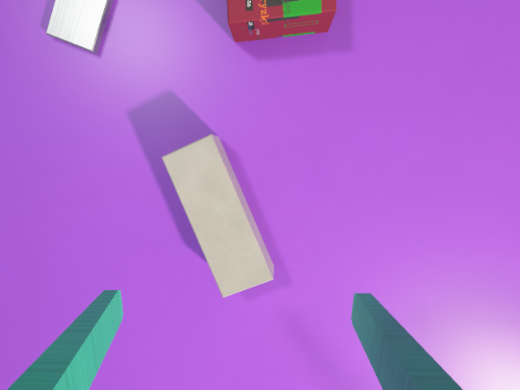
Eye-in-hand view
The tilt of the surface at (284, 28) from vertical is 0 degrees.
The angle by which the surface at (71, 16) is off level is 0 degrees.
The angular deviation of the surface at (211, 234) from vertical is 90 degrees.
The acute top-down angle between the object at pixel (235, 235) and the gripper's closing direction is 66 degrees.
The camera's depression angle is 83 degrees.
